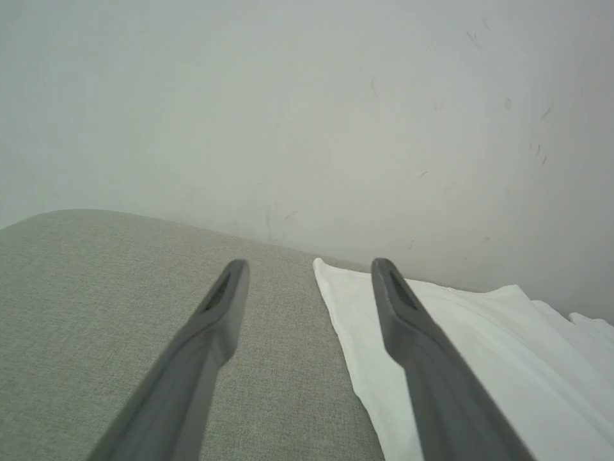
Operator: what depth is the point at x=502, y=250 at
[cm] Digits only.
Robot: 56.0
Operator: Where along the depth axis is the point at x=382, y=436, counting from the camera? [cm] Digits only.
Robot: 20.5
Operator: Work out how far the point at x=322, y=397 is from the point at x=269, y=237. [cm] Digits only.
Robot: 38.4
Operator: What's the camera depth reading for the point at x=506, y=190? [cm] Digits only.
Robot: 50.8
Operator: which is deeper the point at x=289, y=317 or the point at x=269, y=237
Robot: point at x=269, y=237
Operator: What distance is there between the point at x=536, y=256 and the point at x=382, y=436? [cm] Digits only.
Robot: 52.5
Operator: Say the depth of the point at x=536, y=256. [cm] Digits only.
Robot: 56.1
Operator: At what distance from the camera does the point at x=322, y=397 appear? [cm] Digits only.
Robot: 22.4
